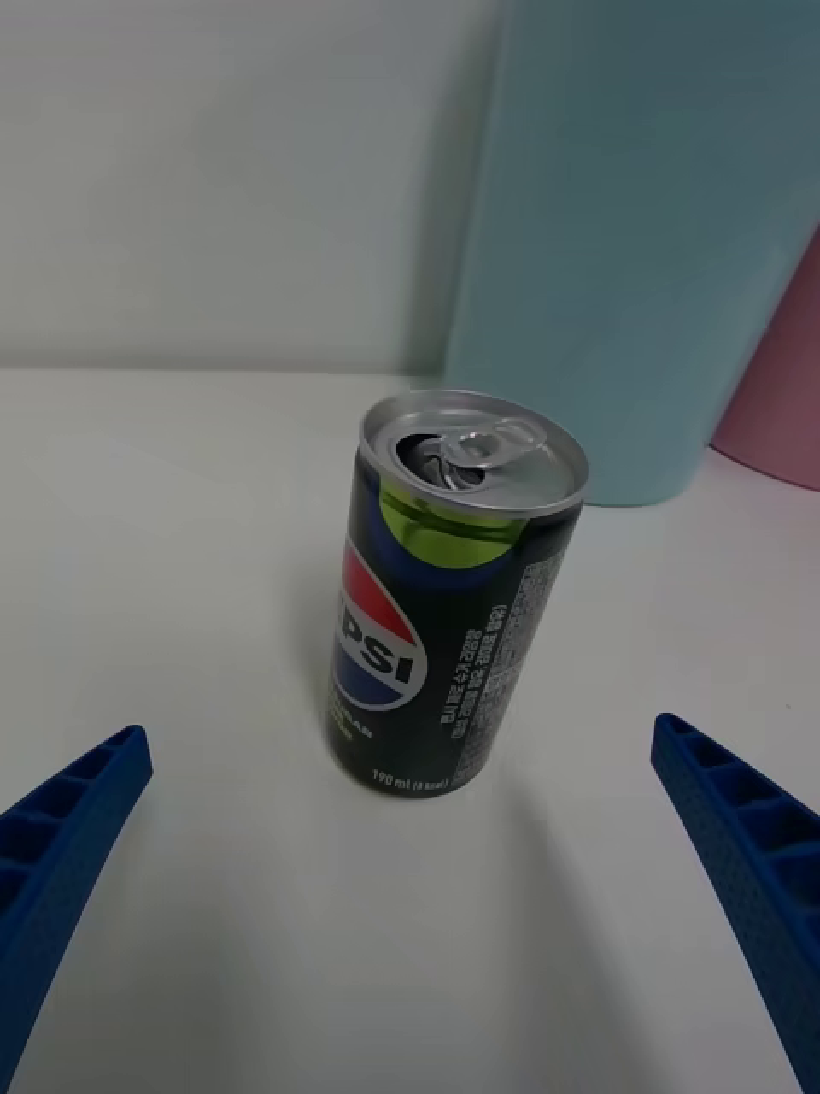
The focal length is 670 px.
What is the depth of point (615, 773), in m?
0.21
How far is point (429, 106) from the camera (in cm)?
34.3
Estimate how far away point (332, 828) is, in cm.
17.9
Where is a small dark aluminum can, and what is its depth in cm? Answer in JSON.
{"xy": [456, 597], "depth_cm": 14.4}
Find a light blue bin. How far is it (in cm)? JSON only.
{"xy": [650, 224], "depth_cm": 26.1}
